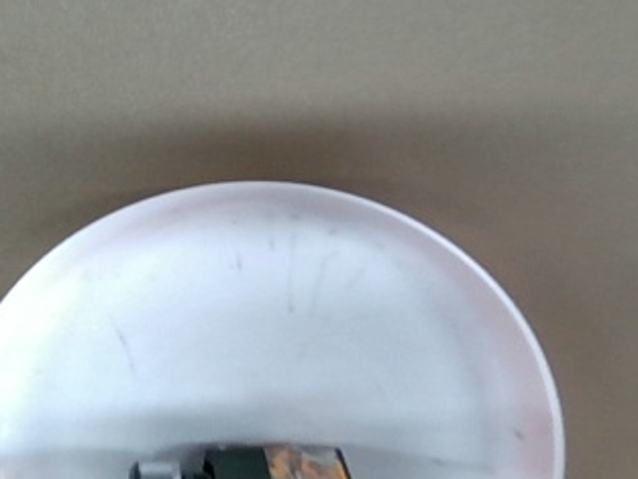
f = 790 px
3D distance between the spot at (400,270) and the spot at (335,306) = 2.3 centimetres
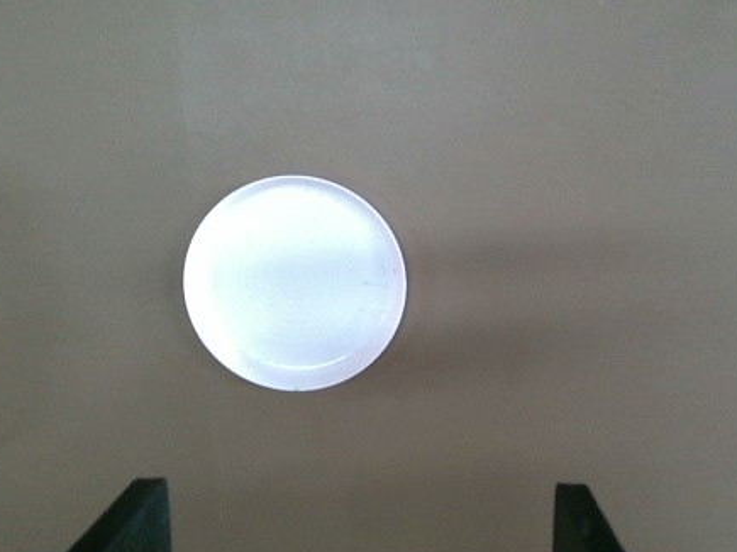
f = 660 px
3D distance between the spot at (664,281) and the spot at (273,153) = 35.9 centimetres
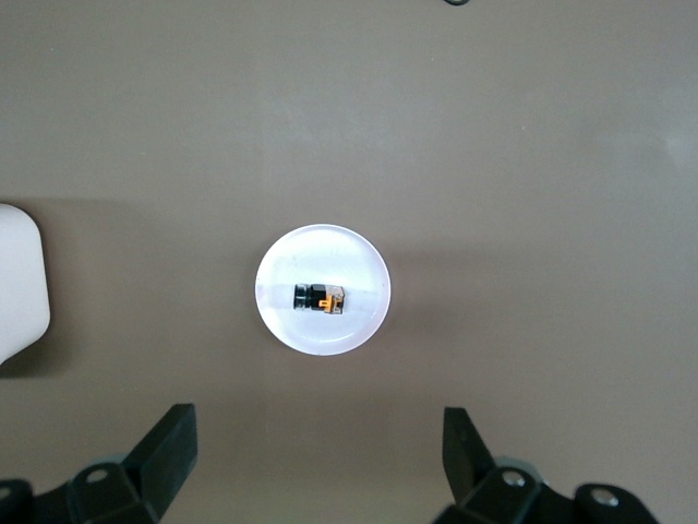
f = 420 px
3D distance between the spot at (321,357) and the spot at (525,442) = 32.8 centimetres
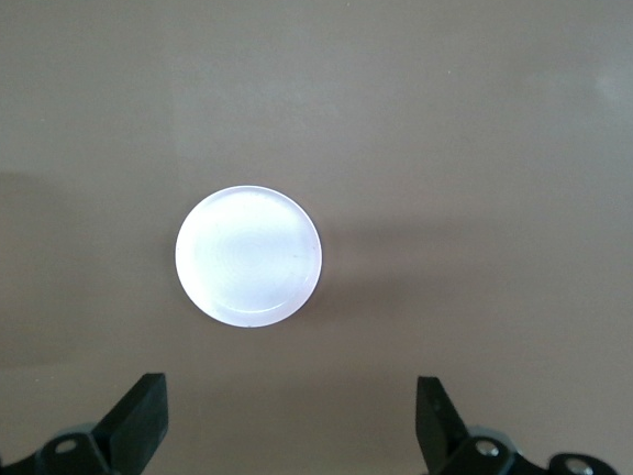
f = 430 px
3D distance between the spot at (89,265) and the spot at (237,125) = 26.5 centimetres
